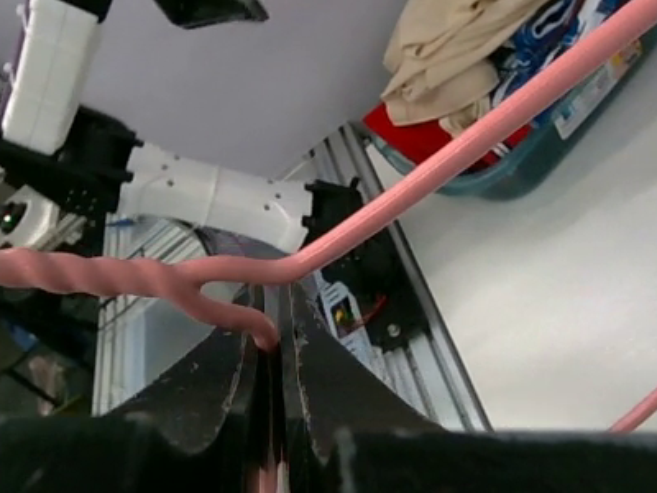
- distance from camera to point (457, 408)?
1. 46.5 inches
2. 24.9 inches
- 2
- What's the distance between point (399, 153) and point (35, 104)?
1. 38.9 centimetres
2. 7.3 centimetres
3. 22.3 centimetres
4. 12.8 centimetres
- 1
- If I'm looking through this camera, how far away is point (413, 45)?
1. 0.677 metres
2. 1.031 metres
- 1
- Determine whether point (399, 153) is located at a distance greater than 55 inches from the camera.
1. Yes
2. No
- 2
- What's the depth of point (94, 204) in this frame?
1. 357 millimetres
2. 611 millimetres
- 2
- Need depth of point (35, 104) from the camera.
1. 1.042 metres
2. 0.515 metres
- 2
